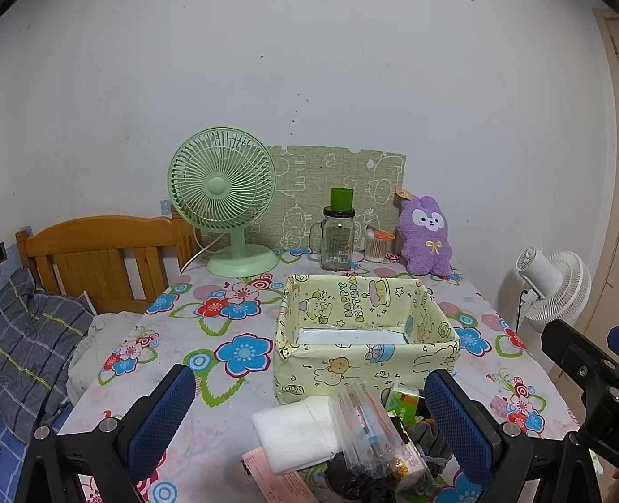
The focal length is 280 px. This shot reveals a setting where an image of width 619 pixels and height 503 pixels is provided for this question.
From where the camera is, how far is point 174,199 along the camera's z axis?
505 mm

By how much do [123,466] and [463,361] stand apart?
0.427 meters

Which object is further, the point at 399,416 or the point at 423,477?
the point at 399,416

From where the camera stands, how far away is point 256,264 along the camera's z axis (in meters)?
0.611

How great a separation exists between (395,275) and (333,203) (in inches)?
8.70

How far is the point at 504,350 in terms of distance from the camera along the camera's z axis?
0.361 metres

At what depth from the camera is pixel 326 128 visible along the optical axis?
2.162 feet

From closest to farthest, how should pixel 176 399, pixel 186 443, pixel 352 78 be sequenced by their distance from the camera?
pixel 176 399, pixel 186 443, pixel 352 78

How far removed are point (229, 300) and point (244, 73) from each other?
572 millimetres

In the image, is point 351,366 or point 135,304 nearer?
point 351,366

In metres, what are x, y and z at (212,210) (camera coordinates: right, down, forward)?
(-0.183, -0.082, 0.502)

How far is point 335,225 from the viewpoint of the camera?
0.607 m

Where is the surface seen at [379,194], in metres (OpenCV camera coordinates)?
(0.186, -0.156, 0.719)

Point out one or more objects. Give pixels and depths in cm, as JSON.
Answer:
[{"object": "flower-printed tablecloth", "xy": [225, 329], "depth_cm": 41.6}, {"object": "mint-green desk fan", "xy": [223, 190], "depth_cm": 48.4}, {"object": "pale-yellow cartoon-printed fabric box", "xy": [364, 329], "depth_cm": 40.4}]

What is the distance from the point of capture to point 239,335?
0.404 m

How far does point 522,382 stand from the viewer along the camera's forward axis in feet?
0.942

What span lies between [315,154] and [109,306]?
0.868 metres

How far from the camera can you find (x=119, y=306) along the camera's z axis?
0.802 metres
